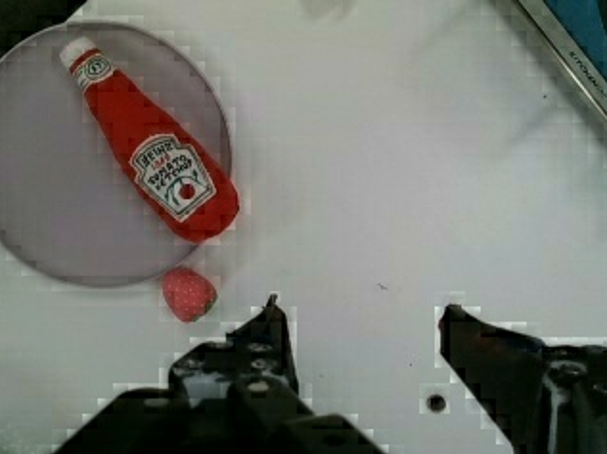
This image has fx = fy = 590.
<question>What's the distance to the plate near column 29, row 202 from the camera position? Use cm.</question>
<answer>About 54.4 cm.</answer>
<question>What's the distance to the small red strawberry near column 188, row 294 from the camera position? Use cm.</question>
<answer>About 51.7 cm.</answer>
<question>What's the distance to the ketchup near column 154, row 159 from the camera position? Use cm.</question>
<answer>About 48.8 cm.</answer>
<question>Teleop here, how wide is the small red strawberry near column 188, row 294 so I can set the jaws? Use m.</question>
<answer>My estimate is 0.048 m.</answer>
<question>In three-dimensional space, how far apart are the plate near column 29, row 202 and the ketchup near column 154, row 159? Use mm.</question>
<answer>Around 139 mm, point to point.</answer>
